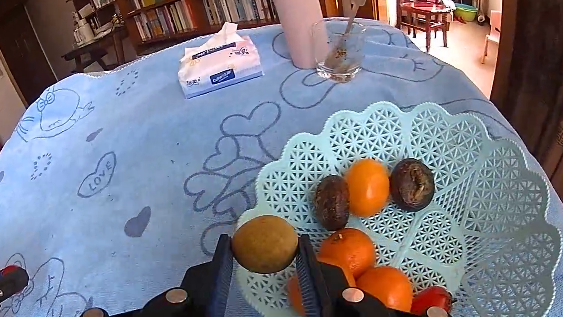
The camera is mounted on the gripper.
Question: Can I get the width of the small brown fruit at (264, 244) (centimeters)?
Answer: Around 2.8 centimeters, I'd say.

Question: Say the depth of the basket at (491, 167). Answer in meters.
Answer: Maybe 0.161 meters.

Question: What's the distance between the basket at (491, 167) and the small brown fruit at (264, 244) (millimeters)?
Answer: Straight line: 185 millimeters.

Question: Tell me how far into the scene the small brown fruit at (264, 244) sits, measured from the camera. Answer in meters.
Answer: Somewhere near 0.113 meters.

